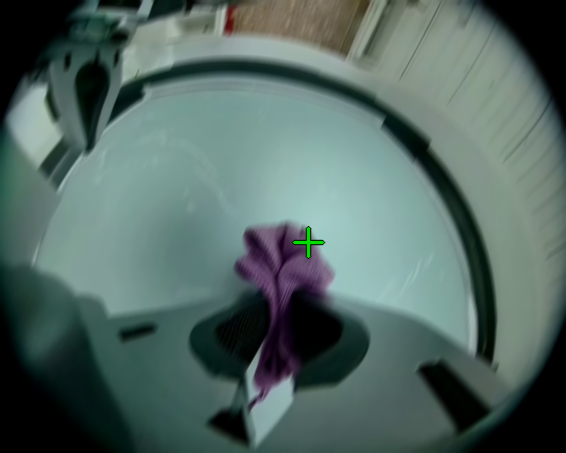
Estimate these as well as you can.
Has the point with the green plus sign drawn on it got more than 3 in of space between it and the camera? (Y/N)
Y

